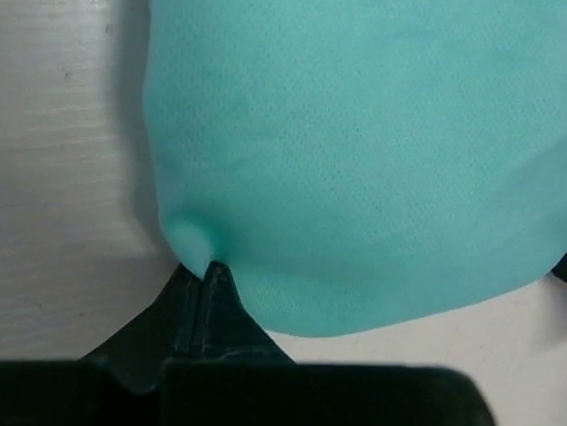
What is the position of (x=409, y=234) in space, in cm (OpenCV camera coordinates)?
(4.0, 0.7, 17.1)

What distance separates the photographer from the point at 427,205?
170 millimetres

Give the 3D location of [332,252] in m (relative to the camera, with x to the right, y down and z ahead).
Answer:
(0.015, 0.012, 0.161)

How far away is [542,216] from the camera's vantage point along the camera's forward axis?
20.6 cm

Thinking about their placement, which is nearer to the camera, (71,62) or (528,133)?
(71,62)

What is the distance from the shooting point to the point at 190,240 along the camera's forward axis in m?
0.137

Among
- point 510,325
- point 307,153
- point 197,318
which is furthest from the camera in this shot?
point 510,325

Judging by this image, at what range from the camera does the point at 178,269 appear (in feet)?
0.440

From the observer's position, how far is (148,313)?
0.332 feet

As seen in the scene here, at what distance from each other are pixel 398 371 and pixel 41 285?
115 mm

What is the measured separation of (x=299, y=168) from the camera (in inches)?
5.64

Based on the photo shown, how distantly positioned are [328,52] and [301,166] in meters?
0.031

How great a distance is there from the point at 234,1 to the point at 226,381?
0.104 meters

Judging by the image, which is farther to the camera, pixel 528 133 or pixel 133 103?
pixel 528 133

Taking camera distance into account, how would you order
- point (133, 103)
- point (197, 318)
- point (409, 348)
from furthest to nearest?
point (409, 348), point (133, 103), point (197, 318)

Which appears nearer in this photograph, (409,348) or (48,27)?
(48,27)

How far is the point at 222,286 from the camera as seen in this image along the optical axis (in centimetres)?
12.0

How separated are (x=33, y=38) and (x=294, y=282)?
0.100 m

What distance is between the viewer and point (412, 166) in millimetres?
163

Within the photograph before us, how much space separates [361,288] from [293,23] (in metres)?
0.090

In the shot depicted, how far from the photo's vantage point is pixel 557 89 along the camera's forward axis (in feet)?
0.587

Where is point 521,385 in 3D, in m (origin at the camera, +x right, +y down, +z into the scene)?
(0.118, 0.086, 0.271)

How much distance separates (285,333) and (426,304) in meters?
0.058
